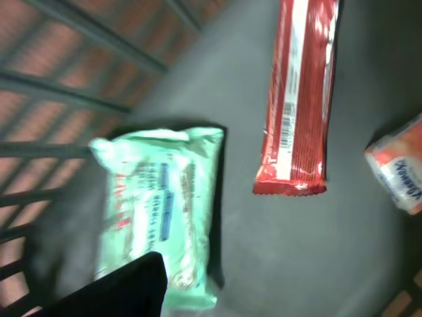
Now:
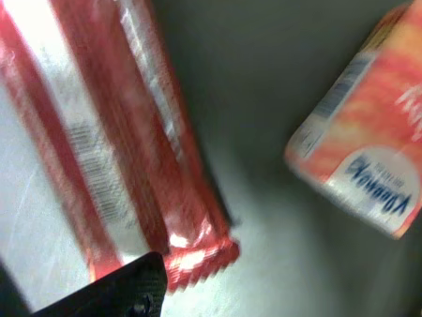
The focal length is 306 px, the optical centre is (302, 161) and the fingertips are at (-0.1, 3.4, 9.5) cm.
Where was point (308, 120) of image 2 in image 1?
[384, 136]
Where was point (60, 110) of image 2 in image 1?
[285, 94]
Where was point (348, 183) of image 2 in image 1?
[393, 171]
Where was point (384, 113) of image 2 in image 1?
[421, 143]
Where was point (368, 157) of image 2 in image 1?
[407, 161]
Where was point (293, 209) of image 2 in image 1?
[359, 183]
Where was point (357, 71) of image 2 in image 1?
[414, 120]
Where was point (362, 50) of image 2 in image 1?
[421, 114]
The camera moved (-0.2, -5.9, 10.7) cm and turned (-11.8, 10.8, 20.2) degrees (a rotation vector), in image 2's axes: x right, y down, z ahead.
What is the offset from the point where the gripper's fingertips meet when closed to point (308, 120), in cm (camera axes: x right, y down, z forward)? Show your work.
Same point in image 1: (384, 136)
Lens distortion: small
Corrected for the turn = (384, 136) rotated by (11.8, -10.8, -20.2) degrees = (303, 56)
Shift in y = 56 - 120 = -64 px
Pixels from centre = 56 - 161 = -105 px
Depth = (focal length * move down - pixels from centre * move ahead) / shift = (306 * (-5.9) - (-105) * 10.7) / (-64) = (-1805.4 - (-1123.5)) / (-64) = -681.9 / (-64) = 10.7 cm
Right of the camera = (x - centre x) * depth / focal length = (308 - 302) * 10.7 / 306 = 0.2 cm
Down from the camera = (y - centre y) * depth / focal length = (120 - 161) * 10.7 / 306 = -1.4 cm
Offset = (right, down, depth) - fingertips = (0.2, -1.4, 10.7) - (-0.1, 3.4, 9.5) = (0.3, -4.8, 1.2) cm
Between the fingers? no
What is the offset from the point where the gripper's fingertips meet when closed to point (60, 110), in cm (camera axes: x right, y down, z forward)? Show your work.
Same point in image 1: (285, 94)
Lens distortion: small
Corrected for the turn = (285, 94) rotated by (11.8, -10.8, -20.2) degrees = (187, 43)
Shift in x = 187 - 60 = 127 px
Pixels from centre = 187 - 302 = -115 px
Depth = (focal length * move right - pixels from centre * move ahead) / shift = (306 * (-0.2) - (-115) * 10.7) / 127 = (-61.2 - (-1230.5)) / 127 = 1169.3 / 127 = 9.2 cm
Right of the camera = (x - centre x) * depth / focal length = (60 - 302) * 9.2 / 306 = -7.3 cm
Down from the camera = (y - centre y) * depth / focal length = (110 - 161) * 9.2 / 306 = -1.5 cm
Offset = (right, down, depth) - fingertips = (-7.3, -1.5, 9.2) - (-0.1, 3.4, 9.5) = (-7.2, -4.9, -0.3) cm
Between the fingers? no
